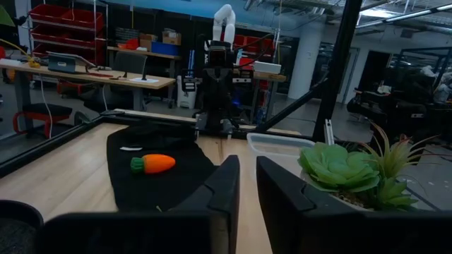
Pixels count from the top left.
end effector lateral offset to the orange carrot @ (154, 164): left 0.16 meters
forward gap from the jaw tips along the gripper's axis to the orange carrot @ (154, 164): 0.33 meters
